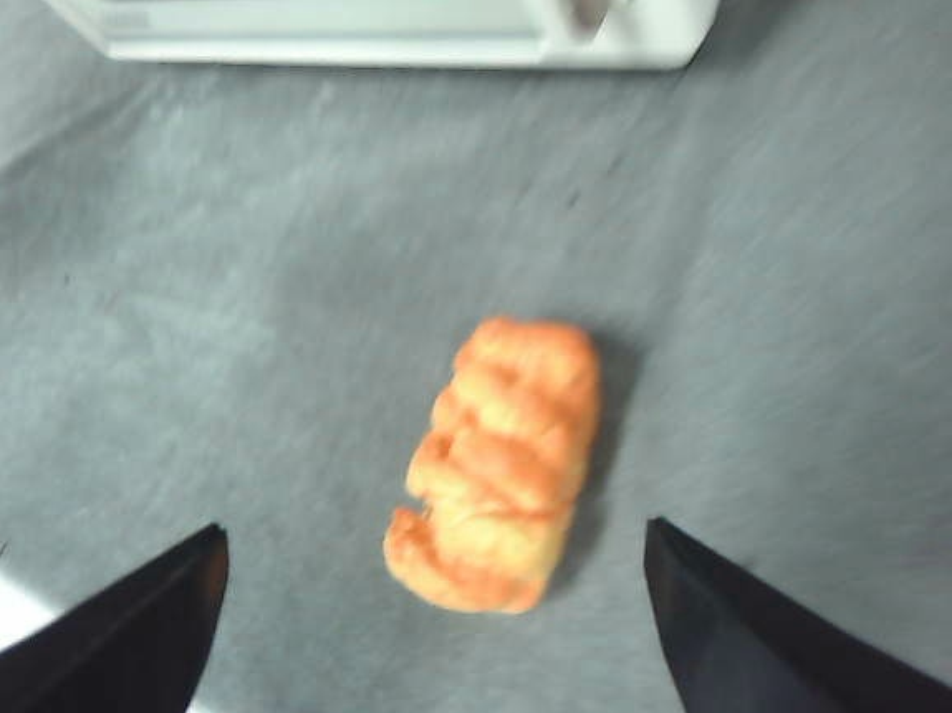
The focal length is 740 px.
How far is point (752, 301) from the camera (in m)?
0.272
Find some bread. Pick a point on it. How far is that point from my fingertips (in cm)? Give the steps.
Where the fingertips would meet: pixel (441, 545), depth: about 12.3 cm
Bread: pixel (500, 462), depth: about 25.2 cm
Ahead = object depth - fingertip depth = 25.2 - 12.3 = 12.9 cm
Right of the fingertips: about 2.1 cm
Down from the fingertips: about 0.3 cm
Total distance = sqrt(ahead^2 + right^2 + down^2) = sqrt(12.9^2 + 2.1^2 + 0.3^2) = 13.1 cm
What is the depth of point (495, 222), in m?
0.331
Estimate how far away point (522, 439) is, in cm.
25.7
